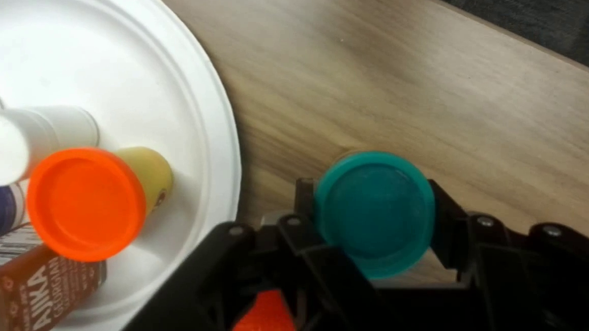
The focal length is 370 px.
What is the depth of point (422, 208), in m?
0.147
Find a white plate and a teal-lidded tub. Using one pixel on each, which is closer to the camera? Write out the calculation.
White plate: pixel (124, 67), depth: about 20.4 cm
Teal-lidded tub: pixel (376, 221), depth: about 15.0 cm
Comparison: 15.0 < 20.4
Answer: teal-lidded tub
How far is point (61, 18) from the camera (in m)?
0.199
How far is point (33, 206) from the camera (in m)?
0.163
